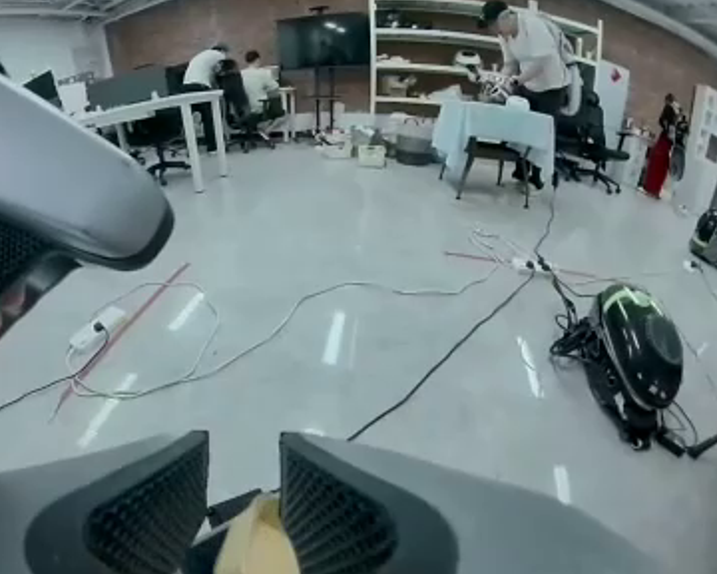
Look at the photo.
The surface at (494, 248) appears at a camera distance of 5.3 ft.
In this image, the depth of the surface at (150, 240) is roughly 0.2 ft.
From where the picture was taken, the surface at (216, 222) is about 5.4 ft away.
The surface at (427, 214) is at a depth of 6.3 ft.
